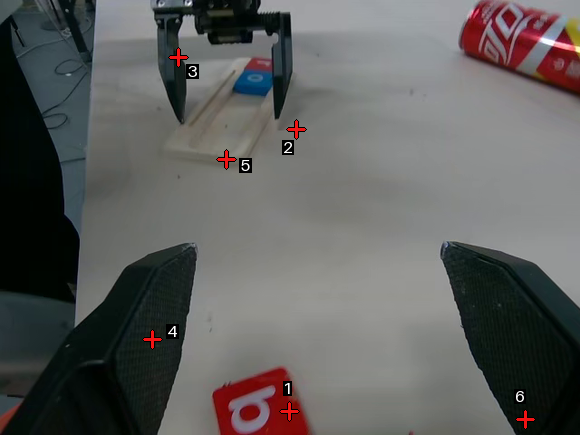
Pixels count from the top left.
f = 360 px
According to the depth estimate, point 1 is 12.8 cm from the camera.
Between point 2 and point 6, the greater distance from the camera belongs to point 2.
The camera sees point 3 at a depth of 26.8 cm.
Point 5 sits 24.8 cm from the camera.
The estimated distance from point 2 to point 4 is 23.3 cm.
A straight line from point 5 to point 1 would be 16.8 cm long.
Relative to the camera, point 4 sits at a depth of 6.8 cm.
